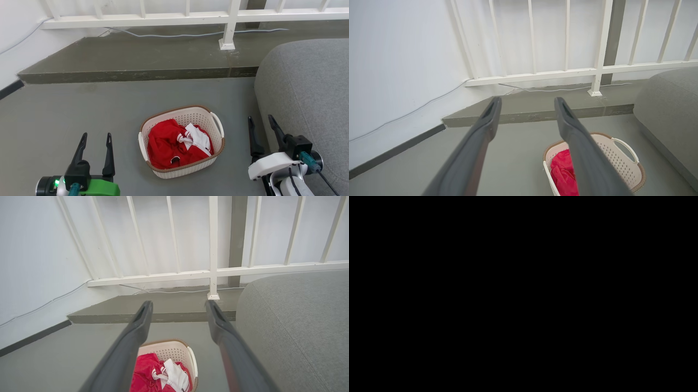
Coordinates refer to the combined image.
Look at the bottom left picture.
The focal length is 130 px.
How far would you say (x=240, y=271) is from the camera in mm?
755

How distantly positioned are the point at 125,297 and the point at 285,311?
1.002 meters

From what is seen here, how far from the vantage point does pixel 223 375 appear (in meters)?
0.509

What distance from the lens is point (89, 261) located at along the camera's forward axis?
33.63 inches

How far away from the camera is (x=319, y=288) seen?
330 millimetres

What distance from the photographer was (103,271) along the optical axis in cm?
96.3

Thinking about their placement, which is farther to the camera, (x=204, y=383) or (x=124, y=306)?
(x=124, y=306)

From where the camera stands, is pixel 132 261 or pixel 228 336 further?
pixel 132 261

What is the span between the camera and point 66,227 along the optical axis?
2.518 ft

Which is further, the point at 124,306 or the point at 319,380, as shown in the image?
the point at 124,306

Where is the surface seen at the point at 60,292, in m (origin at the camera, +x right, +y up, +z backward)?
(-0.761, 0.009, -0.862)

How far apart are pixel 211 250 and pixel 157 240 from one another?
0.446m

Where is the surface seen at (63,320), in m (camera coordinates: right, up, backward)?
(-0.796, -0.192, -0.934)

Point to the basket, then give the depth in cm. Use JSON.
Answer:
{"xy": [174, 351], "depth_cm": 54.2}

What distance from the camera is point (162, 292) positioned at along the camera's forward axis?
1.052m

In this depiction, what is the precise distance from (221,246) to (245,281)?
320mm

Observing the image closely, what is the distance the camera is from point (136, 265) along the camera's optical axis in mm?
1094

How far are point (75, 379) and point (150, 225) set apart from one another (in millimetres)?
980
